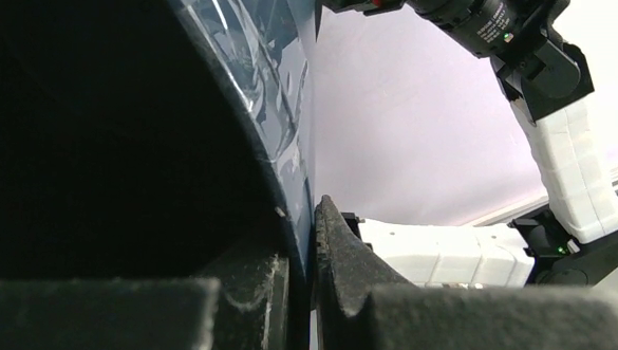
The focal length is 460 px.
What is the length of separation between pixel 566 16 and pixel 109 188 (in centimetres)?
71.7

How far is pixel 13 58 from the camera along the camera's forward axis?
7.87 inches

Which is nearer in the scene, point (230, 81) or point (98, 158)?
point (230, 81)

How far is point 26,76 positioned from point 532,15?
1.180ft

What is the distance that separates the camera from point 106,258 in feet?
0.62

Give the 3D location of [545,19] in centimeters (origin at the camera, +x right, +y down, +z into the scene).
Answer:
(19.0, -12.5, 35.7)

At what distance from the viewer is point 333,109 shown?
28.90 inches

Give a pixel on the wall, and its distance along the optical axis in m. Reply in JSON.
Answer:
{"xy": [420, 123], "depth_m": 0.752}

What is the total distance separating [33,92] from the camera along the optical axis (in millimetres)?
207

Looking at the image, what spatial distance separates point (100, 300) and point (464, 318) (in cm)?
2.7

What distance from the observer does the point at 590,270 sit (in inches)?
19.40

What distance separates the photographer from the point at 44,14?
0.622 ft

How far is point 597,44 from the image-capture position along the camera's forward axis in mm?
699

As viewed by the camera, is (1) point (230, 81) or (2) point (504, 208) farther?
(2) point (504, 208)

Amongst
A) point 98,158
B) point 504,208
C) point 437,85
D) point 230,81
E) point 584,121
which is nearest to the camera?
point 230,81

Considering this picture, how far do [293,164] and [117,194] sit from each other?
13.6 cm

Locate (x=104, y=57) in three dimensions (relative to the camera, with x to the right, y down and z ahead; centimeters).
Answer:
(-9.2, -5.3, 20.1)

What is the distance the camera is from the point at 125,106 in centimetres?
21.5
